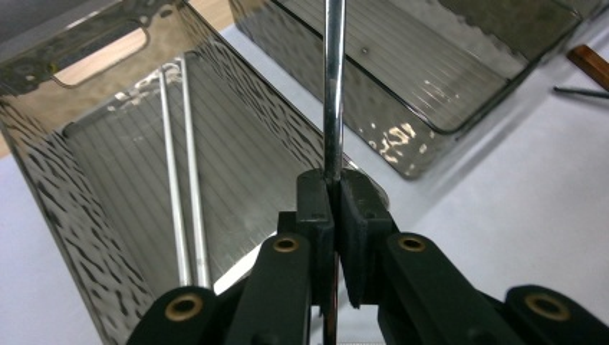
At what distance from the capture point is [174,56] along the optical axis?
0.32 meters

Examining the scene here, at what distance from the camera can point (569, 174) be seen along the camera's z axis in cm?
25.1

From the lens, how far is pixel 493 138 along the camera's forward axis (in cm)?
26.8

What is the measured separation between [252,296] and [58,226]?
176 millimetres

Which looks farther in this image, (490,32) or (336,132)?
(490,32)

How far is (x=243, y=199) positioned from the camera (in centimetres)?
25.2

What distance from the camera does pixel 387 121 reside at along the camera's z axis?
0.22 m

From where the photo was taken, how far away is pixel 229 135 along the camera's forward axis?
0.910 feet

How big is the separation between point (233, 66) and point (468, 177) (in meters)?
0.21

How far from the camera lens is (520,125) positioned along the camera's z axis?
0.27 m

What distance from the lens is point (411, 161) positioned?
23.1cm

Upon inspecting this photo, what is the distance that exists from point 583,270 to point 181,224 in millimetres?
295

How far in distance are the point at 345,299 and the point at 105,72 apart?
28.4 centimetres

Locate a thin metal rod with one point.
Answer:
(331, 79)

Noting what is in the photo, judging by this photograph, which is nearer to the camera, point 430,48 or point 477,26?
point 477,26

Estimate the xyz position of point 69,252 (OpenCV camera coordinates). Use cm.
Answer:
(-12.7, 4.3, 16.7)

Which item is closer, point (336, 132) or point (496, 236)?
point (336, 132)

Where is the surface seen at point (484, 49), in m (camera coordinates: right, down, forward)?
(0.169, -0.116, 0.290)
